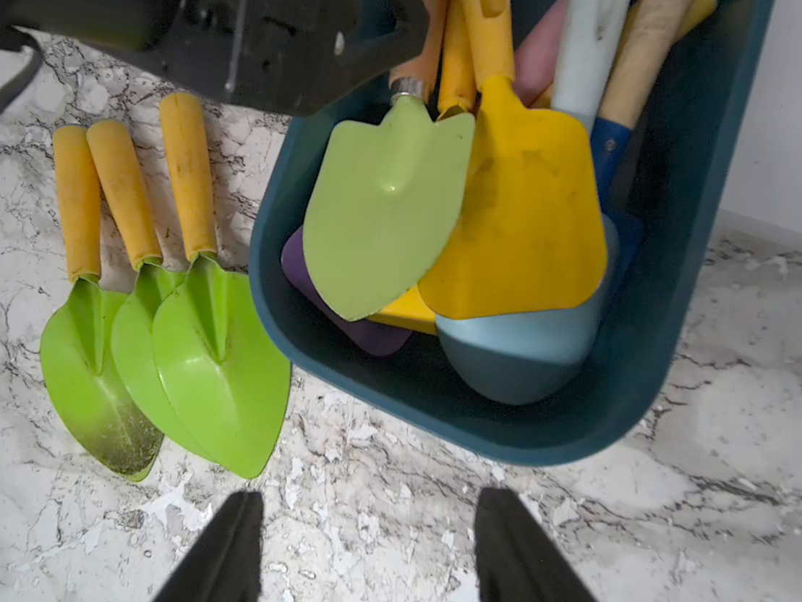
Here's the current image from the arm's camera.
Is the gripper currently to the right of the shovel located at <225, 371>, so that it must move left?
yes
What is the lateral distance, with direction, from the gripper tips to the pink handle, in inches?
right by 3.2
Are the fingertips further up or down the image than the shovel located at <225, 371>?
down
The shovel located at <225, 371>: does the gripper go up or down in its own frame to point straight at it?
down
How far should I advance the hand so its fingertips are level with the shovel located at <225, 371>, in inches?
5.3
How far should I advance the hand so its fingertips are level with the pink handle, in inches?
7.0
